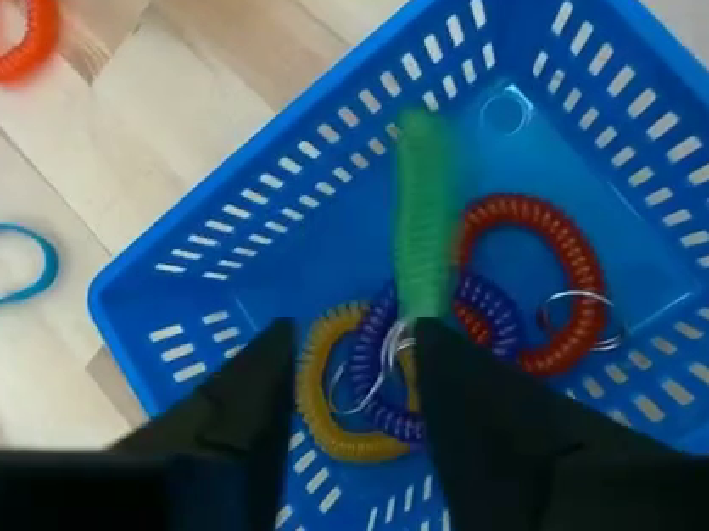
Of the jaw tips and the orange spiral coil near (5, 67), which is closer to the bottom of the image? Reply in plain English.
The jaw tips are closer to the bottom edge than the orange spiral coil near (5, 67).

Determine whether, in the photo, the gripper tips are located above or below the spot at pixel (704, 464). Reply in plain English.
The gripper tips appear above the spot at pixel (704, 464) in the photo.

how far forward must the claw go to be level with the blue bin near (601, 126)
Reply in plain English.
The fingertips would draw even with the blue bin near (601, 126) after a forward move of 2.3 inches.

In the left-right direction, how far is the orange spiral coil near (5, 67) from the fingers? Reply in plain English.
The left/right displacement of the orange spiral coil near (5, 67) relative to the tool tip is 5.5 inches to the left.

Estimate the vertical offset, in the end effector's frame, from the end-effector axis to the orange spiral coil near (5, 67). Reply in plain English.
For the arm to point straight at the orange spiral coil near (5, 67), its up/down shift in the gripper's frame is 1.8 inches up.

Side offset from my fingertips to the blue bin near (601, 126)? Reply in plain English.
The left/right displacement of the blue bin near (601, 126) relative to the tool tip is 2.8 inches to the right.

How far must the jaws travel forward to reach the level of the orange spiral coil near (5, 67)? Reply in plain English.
For the fingertips to be even with the orange spiral coil near (5, 67), the arm must advance 6.0 inches.

